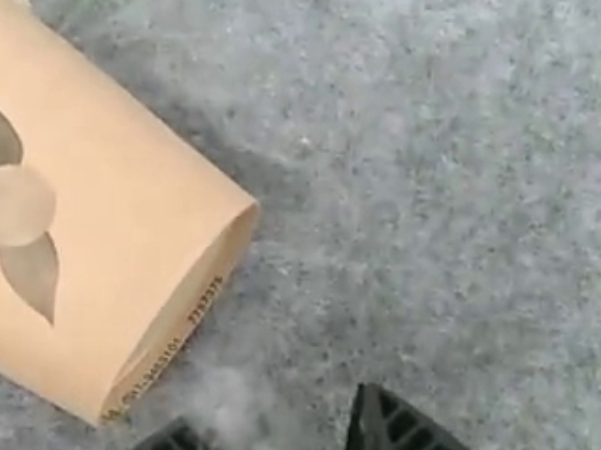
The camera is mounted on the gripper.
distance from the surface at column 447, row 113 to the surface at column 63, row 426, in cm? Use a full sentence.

The Euclidean distance from the surface at column 447, row 113 to the surface at column 63, row 426 measures 12.2 cm.

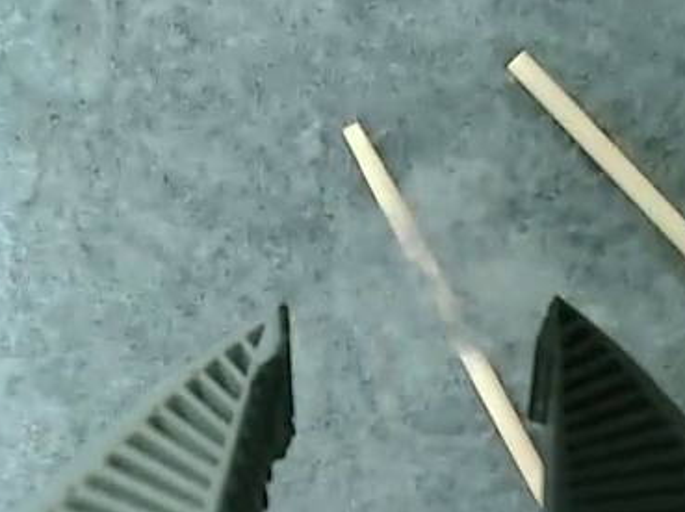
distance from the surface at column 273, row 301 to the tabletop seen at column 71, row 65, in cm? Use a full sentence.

The Euclidean distance from the surface at column 273, row 301 to the tabletop seen at column 71, row 65 measures 6.8 cm.

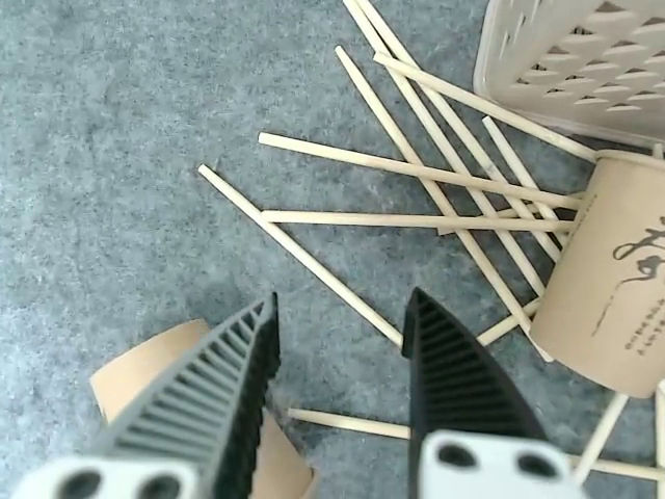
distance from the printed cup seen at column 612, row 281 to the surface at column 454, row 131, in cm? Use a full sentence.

The Euclidean distance from the printed cup seen at column 612, row 281 to the surface at column 454, row 131 measures 9.9 cm.

